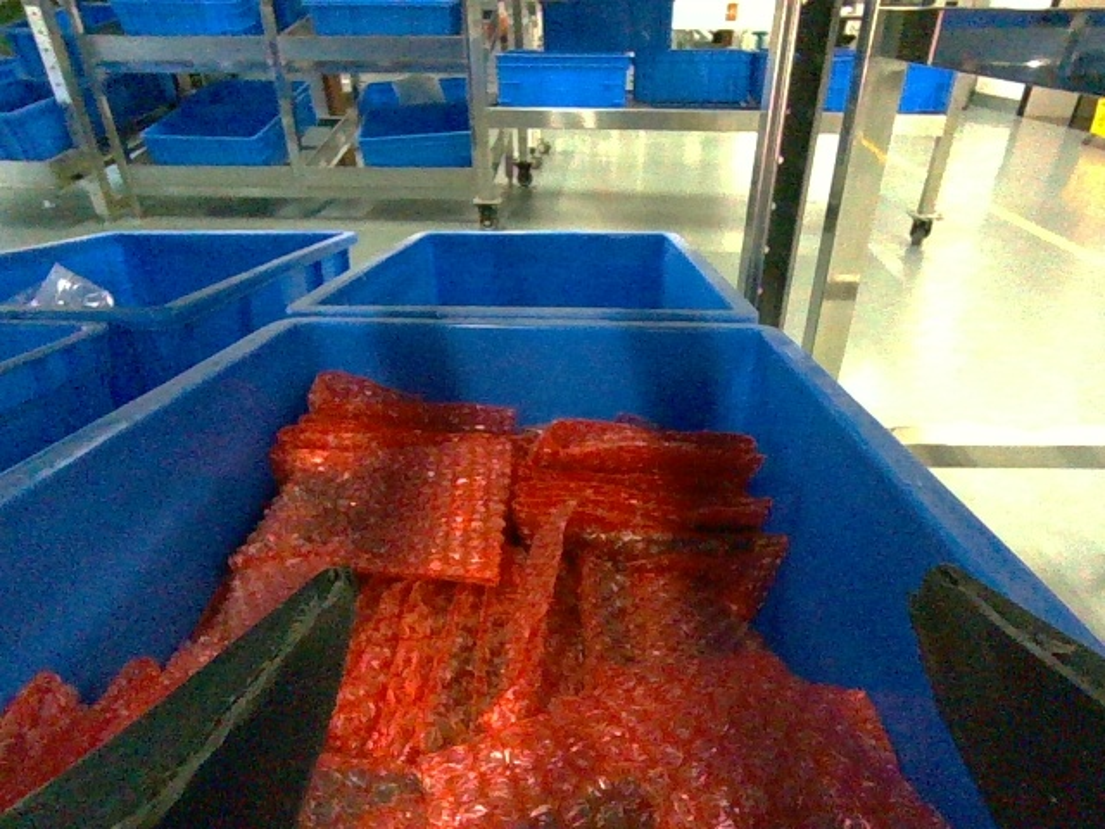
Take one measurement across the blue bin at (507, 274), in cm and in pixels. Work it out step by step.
True size ≈ 34.6 cm
Opposite edges: (349, 274), (722, 276)
Size in the image = √((722 − 349)² + (276 − 274)²) = 373 px
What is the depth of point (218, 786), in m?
0.066
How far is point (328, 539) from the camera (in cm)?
35.4
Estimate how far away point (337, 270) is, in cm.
86.2
